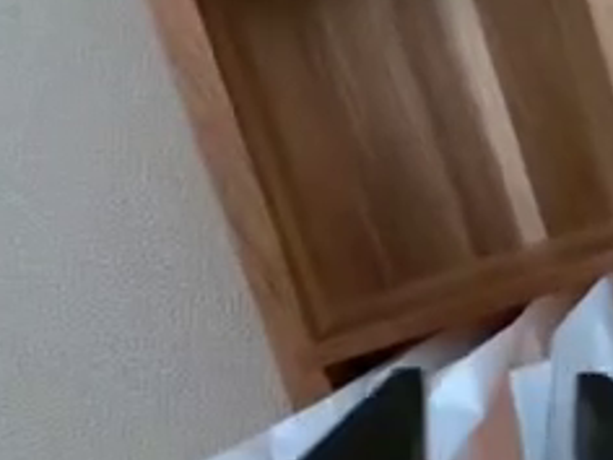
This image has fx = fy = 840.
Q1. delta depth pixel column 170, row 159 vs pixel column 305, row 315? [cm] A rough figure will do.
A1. Depth difference is 5 cm.

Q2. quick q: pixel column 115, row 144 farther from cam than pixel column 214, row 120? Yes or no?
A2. Yes

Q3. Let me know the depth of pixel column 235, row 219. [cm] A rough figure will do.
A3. I'd estimate 15 cm.

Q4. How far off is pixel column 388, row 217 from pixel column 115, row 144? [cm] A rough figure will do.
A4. About 7 cm, straight-line.

